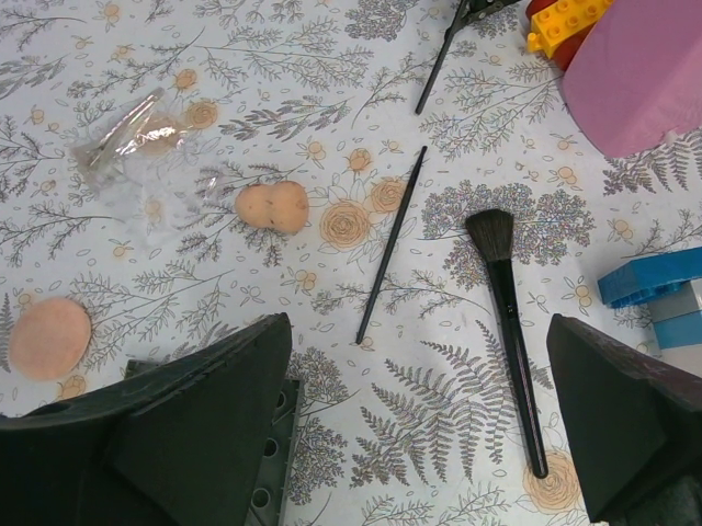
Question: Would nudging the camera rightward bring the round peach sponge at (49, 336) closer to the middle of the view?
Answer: no

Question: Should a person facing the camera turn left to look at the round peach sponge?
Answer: no

